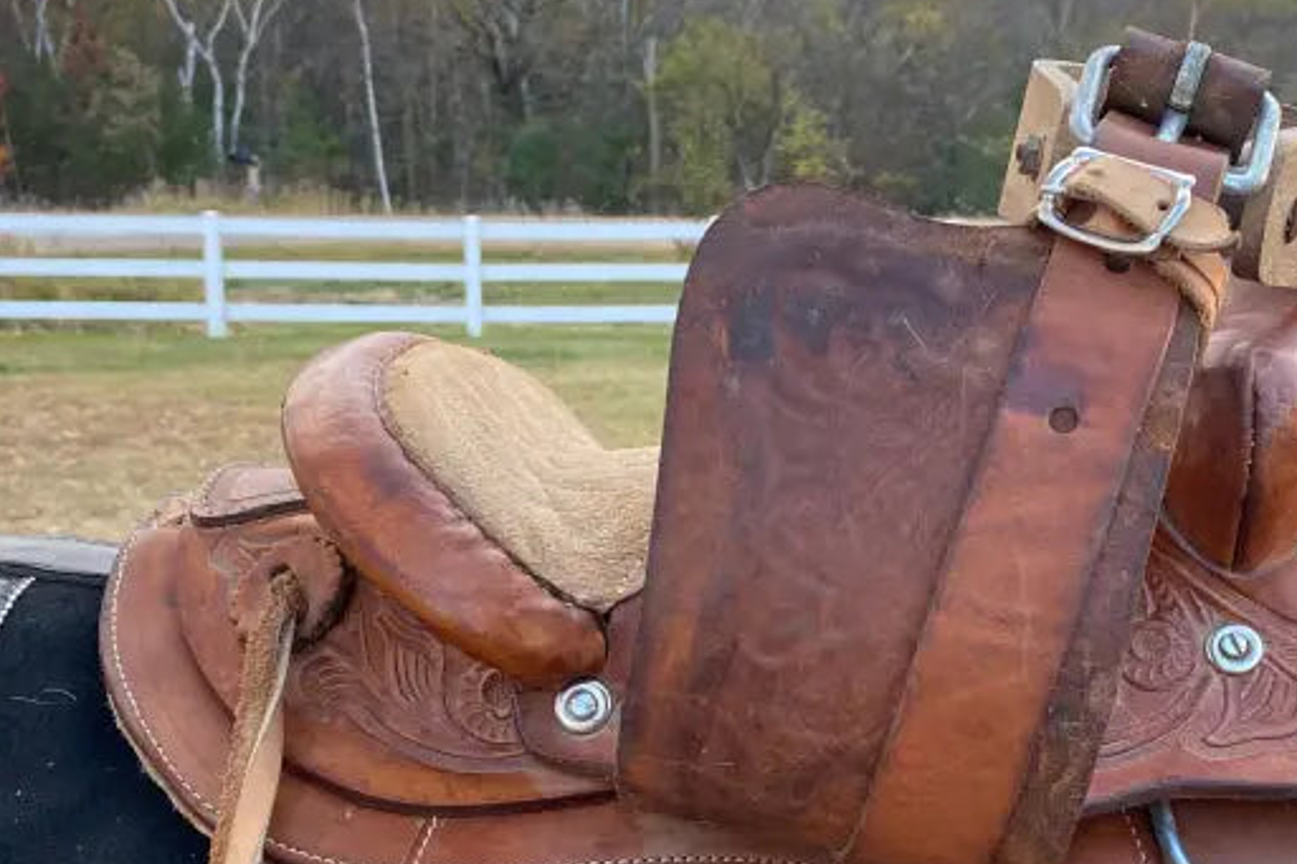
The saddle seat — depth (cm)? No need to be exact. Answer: The saddle seat sits about 77 cm away.
